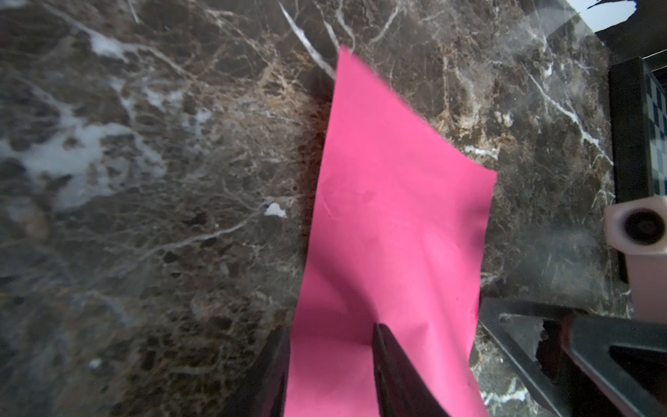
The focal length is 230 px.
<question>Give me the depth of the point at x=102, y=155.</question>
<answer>That's 2.9 in.</answer>
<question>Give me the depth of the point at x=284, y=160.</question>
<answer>That's 4.0 in.</answer>
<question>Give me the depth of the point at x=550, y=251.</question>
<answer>That's 8.6 in.</answer>
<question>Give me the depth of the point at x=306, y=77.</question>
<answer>That's 4.3 in.</answer>
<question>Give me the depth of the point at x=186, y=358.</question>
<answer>That's 3.2 in.</answer>
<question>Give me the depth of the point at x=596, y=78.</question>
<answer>That's 12.2 in.</answer>
